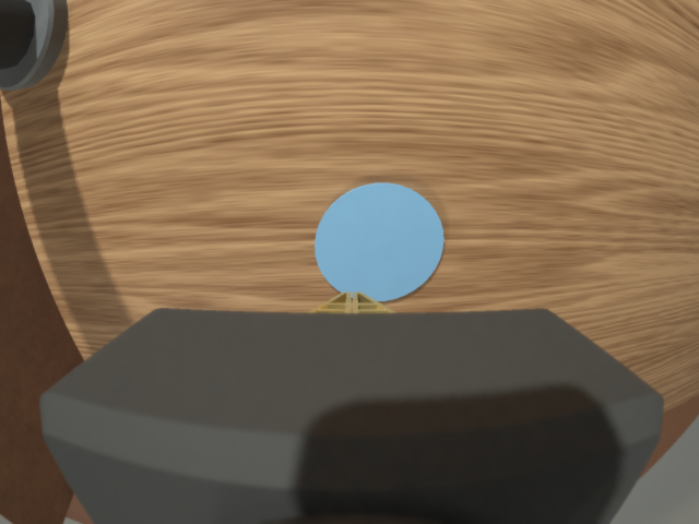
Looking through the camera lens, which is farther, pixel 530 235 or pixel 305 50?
pixel 530 235

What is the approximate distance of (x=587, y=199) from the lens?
24.5 cm

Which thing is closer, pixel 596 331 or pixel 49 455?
pixel 596 331

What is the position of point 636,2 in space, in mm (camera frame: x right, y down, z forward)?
(235, -214, 159)

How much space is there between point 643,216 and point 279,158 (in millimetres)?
339

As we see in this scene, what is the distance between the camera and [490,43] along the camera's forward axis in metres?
0.187

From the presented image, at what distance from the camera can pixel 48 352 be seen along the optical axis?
40.8cm

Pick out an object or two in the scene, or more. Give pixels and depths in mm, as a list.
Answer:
- coaster (379, 241): 249 mm

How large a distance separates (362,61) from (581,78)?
0.548 feet

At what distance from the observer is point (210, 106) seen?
0.198 m

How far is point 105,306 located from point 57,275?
0.195 ft

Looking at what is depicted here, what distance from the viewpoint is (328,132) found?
21.3 cm

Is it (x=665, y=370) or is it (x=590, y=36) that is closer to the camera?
(x=590, y=36)

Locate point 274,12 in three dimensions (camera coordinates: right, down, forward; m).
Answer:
(-0.046, -0.153, 0.173)

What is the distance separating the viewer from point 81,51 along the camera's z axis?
0.539 feet

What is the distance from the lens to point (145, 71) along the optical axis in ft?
0.593

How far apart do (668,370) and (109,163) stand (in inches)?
31.39

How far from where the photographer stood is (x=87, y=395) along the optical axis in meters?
0.033
